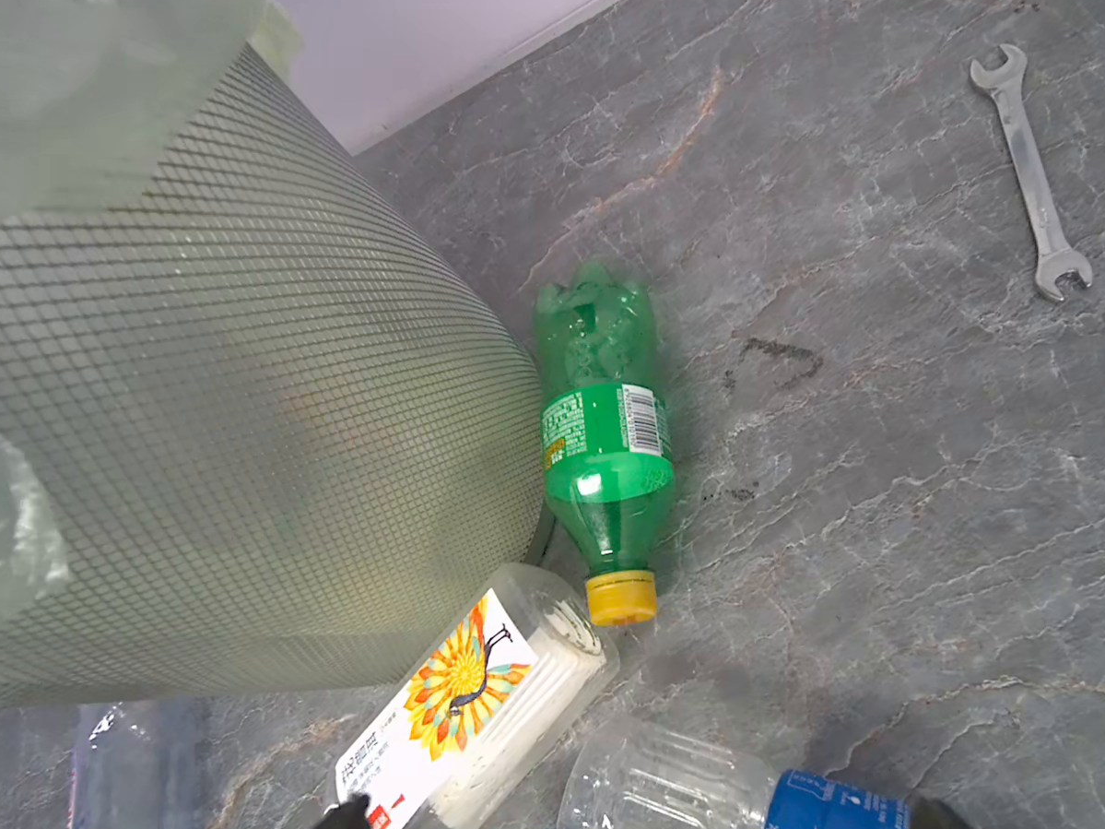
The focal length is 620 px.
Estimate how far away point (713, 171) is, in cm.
36.2
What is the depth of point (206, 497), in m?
0.177
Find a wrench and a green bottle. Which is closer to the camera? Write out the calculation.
Wrench: pixel (1000, 82), depth ~ 30.8 cm
Green bottle: pixel (606, 440), depth ~ 27.3 cm
Depths: 27.3 < 30.8
Closer to the camera: green bottle
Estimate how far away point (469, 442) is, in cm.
27.4
